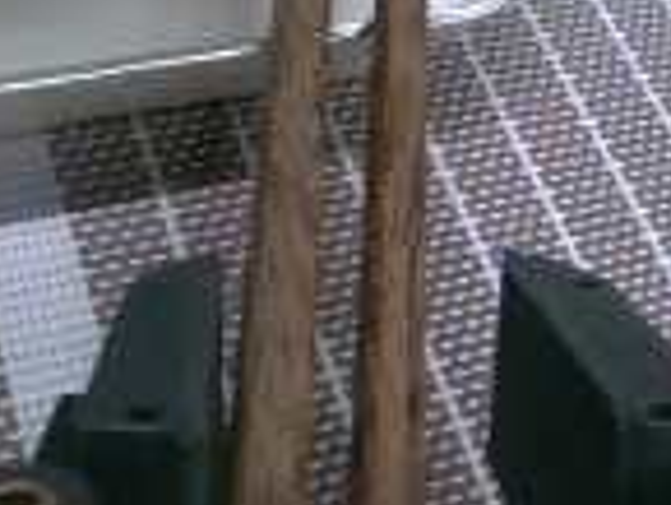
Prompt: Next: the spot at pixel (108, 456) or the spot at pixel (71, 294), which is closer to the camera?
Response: The spot at pixel (108, 456).

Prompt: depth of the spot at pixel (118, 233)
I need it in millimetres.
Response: About 121 millimetres.

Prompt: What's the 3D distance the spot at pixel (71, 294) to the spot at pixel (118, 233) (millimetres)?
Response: About 10 millimetres.

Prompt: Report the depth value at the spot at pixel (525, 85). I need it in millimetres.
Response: About 150 millimetres.

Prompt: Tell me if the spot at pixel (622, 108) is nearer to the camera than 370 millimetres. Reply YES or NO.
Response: YES.

